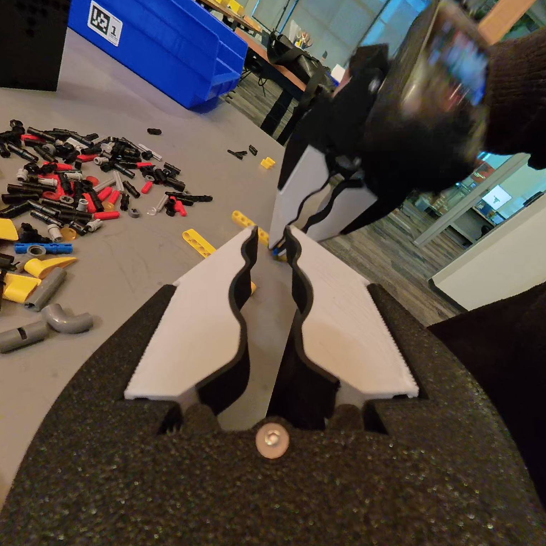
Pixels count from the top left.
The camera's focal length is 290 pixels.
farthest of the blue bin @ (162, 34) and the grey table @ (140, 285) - The blue bin
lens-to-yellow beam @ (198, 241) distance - 9 inches
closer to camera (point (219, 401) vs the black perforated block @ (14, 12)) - Point (219, 401)
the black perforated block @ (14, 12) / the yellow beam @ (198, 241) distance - 8 inches
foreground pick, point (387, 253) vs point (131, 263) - Point (131, 263)
